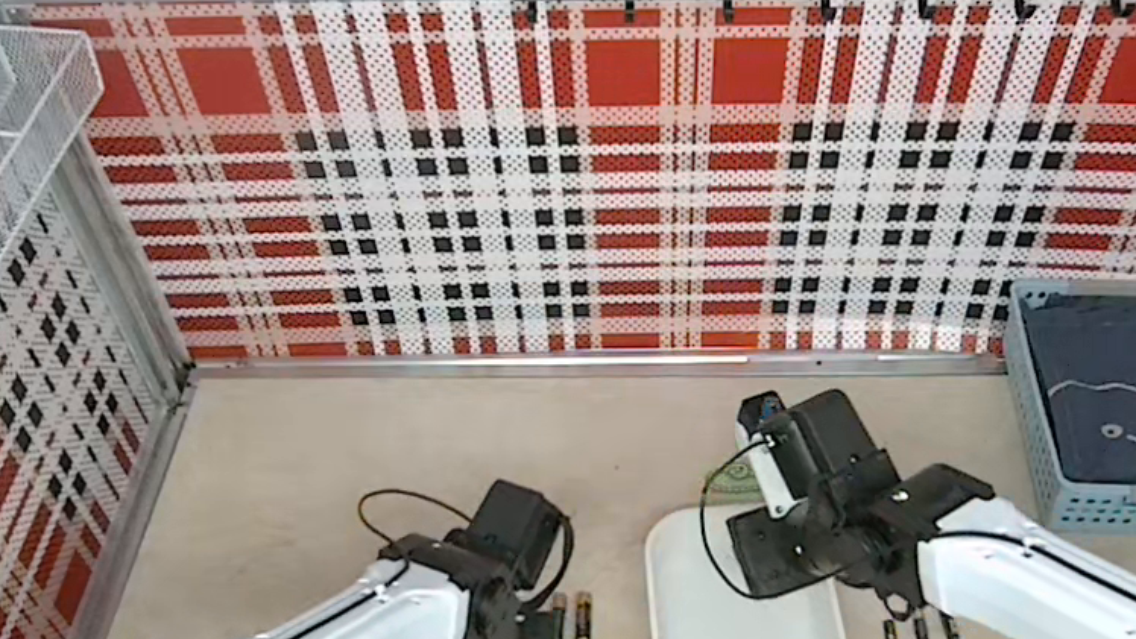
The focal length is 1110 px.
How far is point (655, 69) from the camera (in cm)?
100.6
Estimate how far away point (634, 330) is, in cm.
127.8
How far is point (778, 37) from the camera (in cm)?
98.7
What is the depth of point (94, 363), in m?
1.136
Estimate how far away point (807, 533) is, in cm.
77.9
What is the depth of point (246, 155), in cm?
107.5
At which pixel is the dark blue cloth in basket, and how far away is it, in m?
(1129, 392), 1.096 m
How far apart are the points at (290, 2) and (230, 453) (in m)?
0.463
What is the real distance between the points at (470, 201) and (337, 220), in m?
0.141
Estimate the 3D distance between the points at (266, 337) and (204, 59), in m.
0.356
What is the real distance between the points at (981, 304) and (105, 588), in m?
0.976
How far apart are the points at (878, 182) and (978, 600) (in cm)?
61.8
